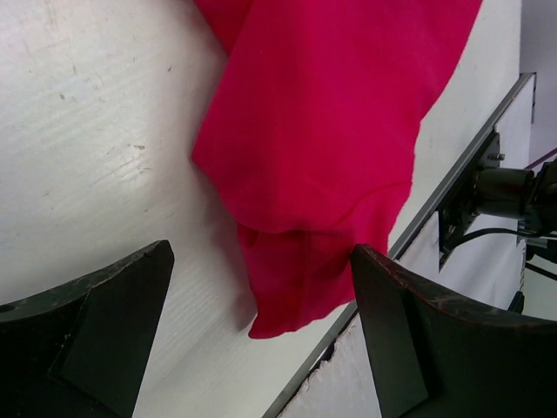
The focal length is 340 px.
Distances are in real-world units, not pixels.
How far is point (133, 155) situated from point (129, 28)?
51 mm

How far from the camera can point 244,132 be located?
0.457 feet

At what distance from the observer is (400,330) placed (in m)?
0.09

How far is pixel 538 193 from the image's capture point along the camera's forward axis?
372mm

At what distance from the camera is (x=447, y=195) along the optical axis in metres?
0.40

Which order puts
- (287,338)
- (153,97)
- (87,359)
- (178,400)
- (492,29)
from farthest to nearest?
(492,29), (287,338), (178,400), (153,97), (87,359)

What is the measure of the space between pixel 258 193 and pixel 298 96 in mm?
41

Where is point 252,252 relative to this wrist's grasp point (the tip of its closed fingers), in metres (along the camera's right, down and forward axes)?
(-0.004, 0.003, 0.015)

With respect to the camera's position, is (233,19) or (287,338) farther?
(287,338)

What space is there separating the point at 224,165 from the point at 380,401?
108 mm

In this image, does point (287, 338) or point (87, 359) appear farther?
point (287, 338)

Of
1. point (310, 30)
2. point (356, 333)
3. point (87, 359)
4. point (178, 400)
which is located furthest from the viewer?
point (356, 333)

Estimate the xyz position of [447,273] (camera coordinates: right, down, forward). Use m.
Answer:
(0.241, 0.084, 0.464)

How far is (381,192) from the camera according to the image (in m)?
0.16

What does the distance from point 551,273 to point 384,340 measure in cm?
197.4

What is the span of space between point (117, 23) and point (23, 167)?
0.07 meters

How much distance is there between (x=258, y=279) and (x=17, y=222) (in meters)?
0.10

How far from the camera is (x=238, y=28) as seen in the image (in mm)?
147

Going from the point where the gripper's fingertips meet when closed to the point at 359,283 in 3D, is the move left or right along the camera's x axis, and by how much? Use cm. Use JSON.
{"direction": "right", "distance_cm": 4.1}

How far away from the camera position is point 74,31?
0.12 meters

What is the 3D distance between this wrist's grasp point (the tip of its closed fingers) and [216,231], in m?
0.04

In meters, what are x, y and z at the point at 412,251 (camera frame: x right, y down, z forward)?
(0.148, 0.041, 0.358)

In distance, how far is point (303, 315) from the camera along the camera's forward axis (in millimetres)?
166

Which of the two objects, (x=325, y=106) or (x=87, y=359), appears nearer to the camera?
(x=87, y=359)

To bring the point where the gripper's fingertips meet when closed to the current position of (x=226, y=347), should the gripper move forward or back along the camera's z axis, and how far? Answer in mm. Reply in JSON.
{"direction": "forward", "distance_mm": 55}

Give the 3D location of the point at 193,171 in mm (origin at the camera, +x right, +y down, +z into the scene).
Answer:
(-39, -20, 169)

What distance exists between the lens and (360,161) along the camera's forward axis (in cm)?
14.9
